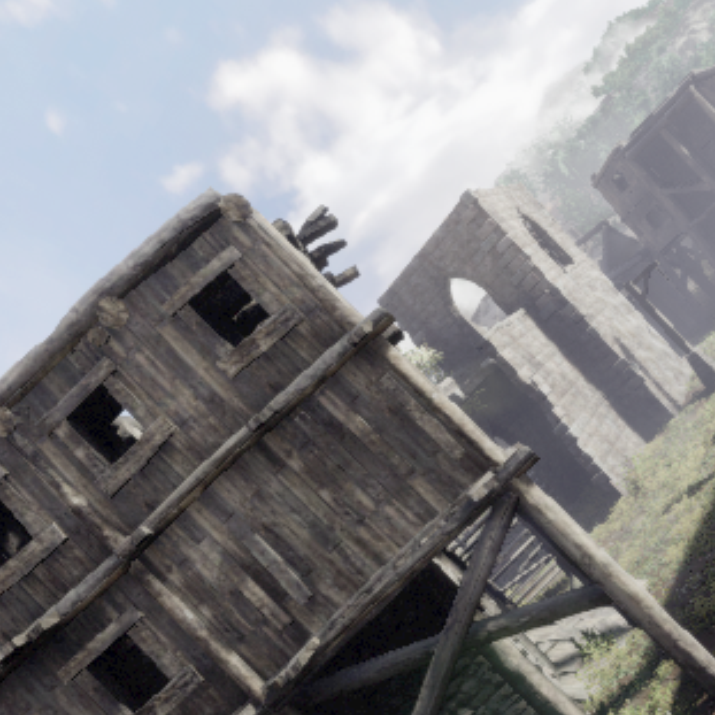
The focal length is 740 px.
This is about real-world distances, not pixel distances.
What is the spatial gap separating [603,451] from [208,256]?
1647 cm

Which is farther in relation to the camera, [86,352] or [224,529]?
[86,352]

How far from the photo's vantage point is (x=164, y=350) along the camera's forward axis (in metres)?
11.2

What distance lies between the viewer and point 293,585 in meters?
10.2

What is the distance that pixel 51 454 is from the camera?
11.2 m

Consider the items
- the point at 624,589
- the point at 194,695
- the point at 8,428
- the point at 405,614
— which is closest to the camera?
the point at 624,589

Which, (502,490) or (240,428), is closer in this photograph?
(502,490)

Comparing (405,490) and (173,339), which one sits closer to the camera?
(405,490)

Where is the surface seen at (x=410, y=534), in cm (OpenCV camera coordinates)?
(77, 253, 1027)

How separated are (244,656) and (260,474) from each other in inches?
99.7

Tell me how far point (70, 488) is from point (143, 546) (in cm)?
133

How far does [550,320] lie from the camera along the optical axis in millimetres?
27498

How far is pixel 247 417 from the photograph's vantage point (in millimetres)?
10862

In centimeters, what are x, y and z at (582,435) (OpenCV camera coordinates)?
(746, 257, 2332)

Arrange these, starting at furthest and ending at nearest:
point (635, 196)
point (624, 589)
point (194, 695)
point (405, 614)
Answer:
1. point (635, 196)
2. point (405, 614)
3. point (194, 695)
4. point (624, 589)

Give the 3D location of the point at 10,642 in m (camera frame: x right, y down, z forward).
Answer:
(-4.40, 3.74, 10.05)

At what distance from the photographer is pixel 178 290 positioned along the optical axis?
1118cm

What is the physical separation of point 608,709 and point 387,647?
4.09 meters

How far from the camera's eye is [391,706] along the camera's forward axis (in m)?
11.8

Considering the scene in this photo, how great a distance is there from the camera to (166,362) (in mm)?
11147

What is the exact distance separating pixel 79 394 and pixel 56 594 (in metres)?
2.80

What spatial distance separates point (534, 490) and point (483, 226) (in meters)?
19.2

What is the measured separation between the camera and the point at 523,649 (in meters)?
12.6
